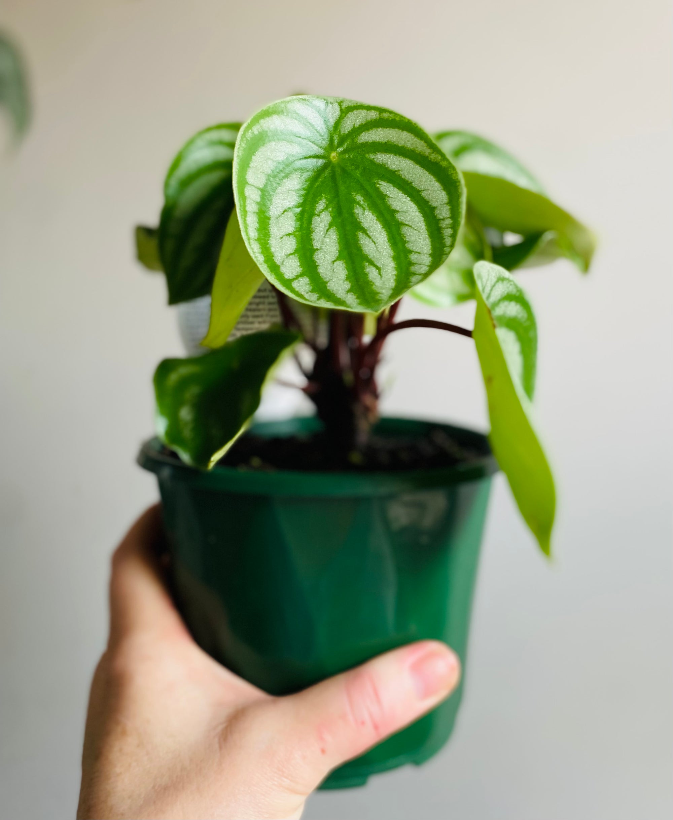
| the green leaf at [512, 394] or the green plastic nursery pot at [326, 569] in front | The green leaf. |
| the green leaf at [512, 394] len | 9.2 cm. |
| the green plastic nursery pot at [326, 569] width (real) | 12.6 cm. |
| grip width for the round variegated leaf at [344, 201] | 6.9 cm. |
